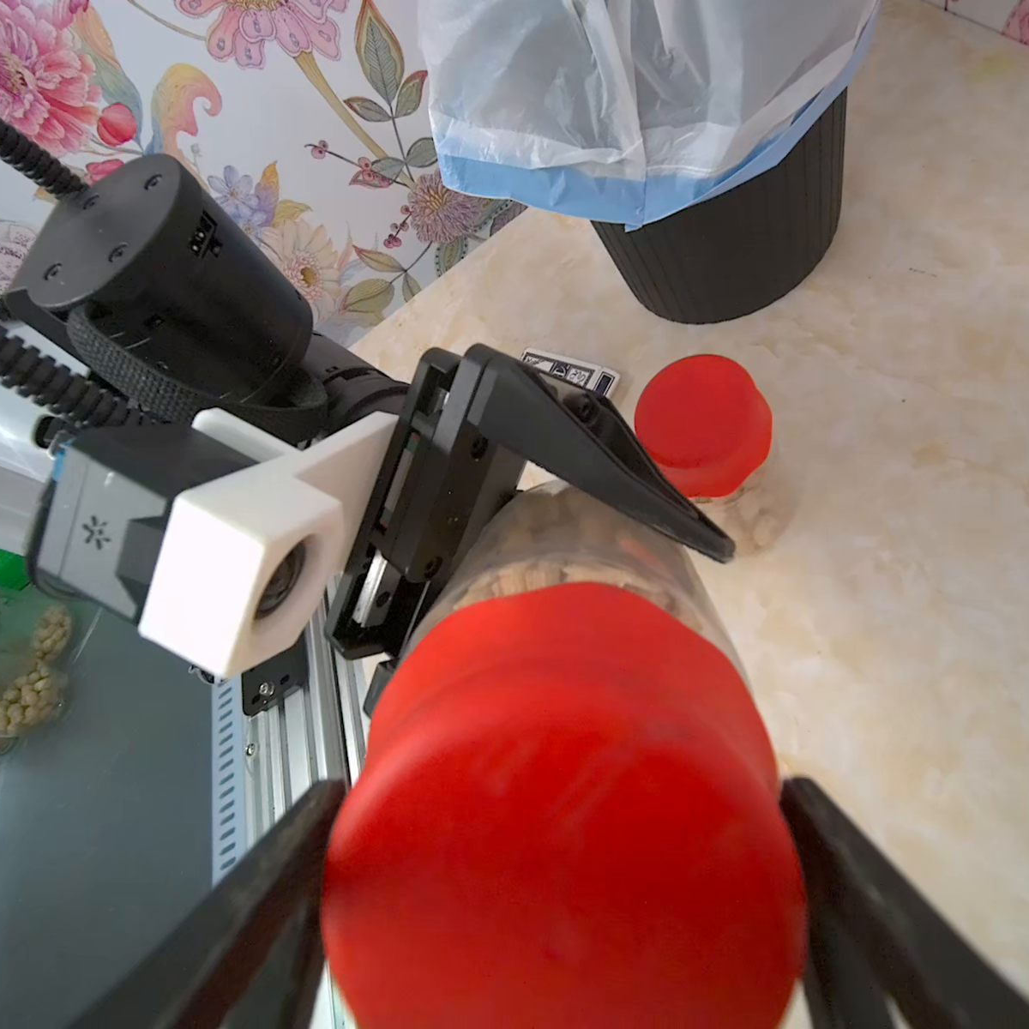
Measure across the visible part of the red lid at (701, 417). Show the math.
Actual span ≈ 7.1 cm
Edges: (666, 368), (746, 479)
Span in pixels = √((746 - 666)² + (479 - 368)²) = 137 px
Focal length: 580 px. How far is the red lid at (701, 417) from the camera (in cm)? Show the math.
Distance = focal length × actual span / span in pixels = 580 × 7.1 / 137 = 30.1 cm
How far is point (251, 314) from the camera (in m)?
0.178
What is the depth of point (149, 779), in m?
0.558
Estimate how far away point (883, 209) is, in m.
0.451
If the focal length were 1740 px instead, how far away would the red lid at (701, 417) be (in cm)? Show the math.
Distance = focal length × actual span / span in pixels = 1740 × 7.1 / 137 = 90.2 cm
